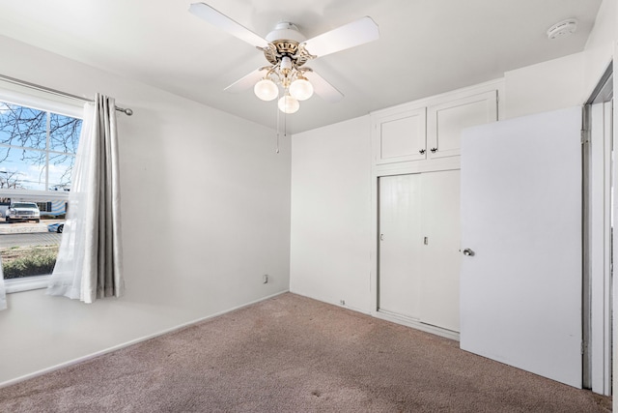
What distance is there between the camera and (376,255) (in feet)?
10.8

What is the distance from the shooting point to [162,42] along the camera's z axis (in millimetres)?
1943

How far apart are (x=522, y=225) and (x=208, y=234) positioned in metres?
3.03

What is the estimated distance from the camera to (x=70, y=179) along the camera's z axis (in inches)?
87.8

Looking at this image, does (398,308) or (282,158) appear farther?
(282,158)

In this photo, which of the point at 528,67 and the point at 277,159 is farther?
the point at 277,159

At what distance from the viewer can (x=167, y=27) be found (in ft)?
5.88

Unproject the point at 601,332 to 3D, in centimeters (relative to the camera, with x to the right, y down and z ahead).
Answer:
(200, 86, 185)

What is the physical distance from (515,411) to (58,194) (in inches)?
142

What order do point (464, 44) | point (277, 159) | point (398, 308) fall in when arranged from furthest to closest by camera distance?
point (277, 159) > point (398, 308) > point (464, 44)

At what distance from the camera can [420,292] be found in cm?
294

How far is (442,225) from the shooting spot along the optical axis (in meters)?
2.79

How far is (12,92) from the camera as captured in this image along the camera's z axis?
6.31ft

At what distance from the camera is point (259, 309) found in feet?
11.1

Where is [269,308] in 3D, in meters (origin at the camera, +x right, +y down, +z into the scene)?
(-0.50, 1.30, 3.45)

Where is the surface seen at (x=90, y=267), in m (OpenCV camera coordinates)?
(-1.71, 0.48, 2.11)

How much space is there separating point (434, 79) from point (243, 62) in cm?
170

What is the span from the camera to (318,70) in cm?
229

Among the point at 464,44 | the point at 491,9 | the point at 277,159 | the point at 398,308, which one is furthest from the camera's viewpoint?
the point at 277,159

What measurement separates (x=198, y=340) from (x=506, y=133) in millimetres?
3306

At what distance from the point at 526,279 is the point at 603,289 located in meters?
0.41

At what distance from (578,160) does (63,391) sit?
397 cm

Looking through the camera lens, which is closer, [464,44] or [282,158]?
[464,44]
